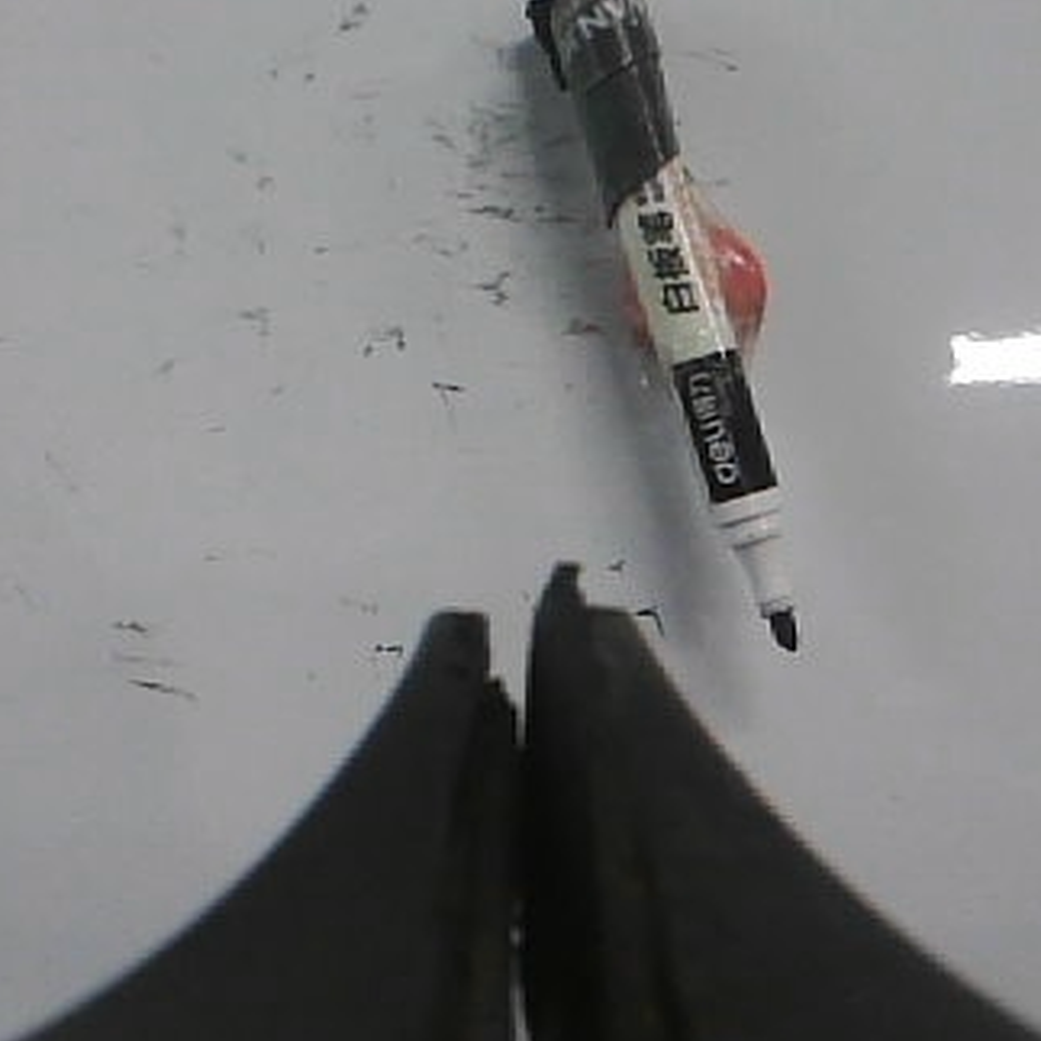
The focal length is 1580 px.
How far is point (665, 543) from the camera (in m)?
0.327
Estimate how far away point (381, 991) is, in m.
0.069
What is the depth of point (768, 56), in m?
0.335
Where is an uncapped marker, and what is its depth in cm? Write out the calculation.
Location: (681, 307)
Endpoints: (644, 325), (726, 296)
Apparent span = sqrt((726 - 644)^2 + (325 - 296)^2) = 87 px
True span ≈ 1.7 cm
Distance = focal length * true span / apparent span = 1580 * 1.7 / 87 = 30.9 cm
